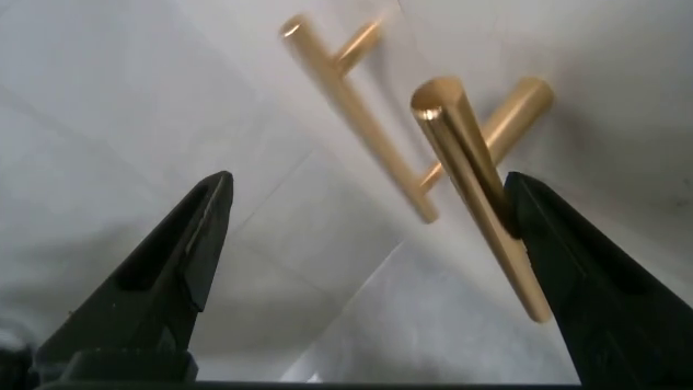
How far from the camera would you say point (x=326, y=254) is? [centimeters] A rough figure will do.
roughly 79 cm
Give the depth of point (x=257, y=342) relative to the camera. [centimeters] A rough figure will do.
roughly 80 cm
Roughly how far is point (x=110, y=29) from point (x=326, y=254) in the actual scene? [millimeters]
roughly 547 mm
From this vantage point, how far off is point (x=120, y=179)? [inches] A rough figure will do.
roughly 21 in
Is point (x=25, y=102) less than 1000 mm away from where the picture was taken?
yes
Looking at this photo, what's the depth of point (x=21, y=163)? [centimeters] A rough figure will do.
roughly 46 cm
